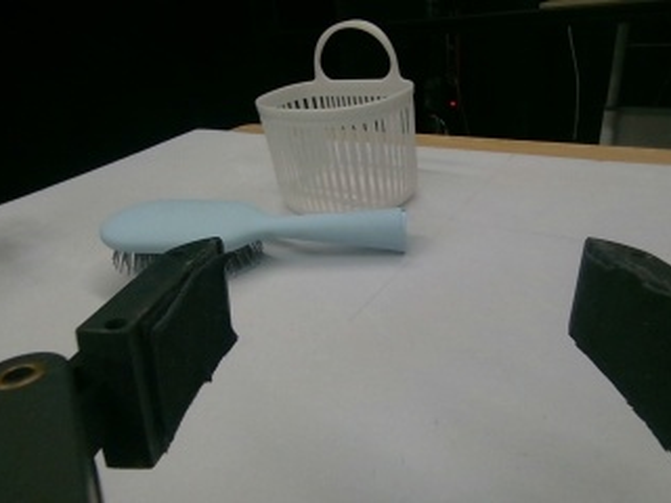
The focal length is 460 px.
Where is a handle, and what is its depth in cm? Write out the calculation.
Pixel: (370, 227)
Edges: (265, 229), (405, 229)
Size in pixels = 405 - 265 = 140 px
Physical size ~ 9.7 cm
Depth = focal length * physical size / size in pixels = 460 * 9.7 / 140 = 31.9 cm
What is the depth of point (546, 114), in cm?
160.4
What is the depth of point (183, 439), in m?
0.205
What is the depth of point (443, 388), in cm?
21.1
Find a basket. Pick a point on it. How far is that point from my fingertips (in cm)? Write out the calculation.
Where the fingertips would meet: at (400, 278), depth ~ 11.2 cm
Basket: at (338, 122), depth ~ 32.2 cm
Forward = object depth - fingertip depth = 32.2 - 11.2 = 21.0 cm
Right of the fingertips ~ -2.7 cm
Down from the fingertips ~ -9.8 cm
Total distance = sqrt(forward**2 + right**2 + down**2) = sqrt(21.0**2 + (-2.7)**2 + (-9.8)**2) = 23.3 cm
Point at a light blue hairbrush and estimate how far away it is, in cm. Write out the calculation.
Pixel: (154, 225)
Edges: (103, 239), (404, 215)
Size in pixels = sqrt((404 - 103)**2 + (239 - 215)**2) = 302 px
Physical size ~ 20.5 cm
Depth = focal length * physical size / size in pixels = 460 * 20.5 / 302 = 31.2 cm
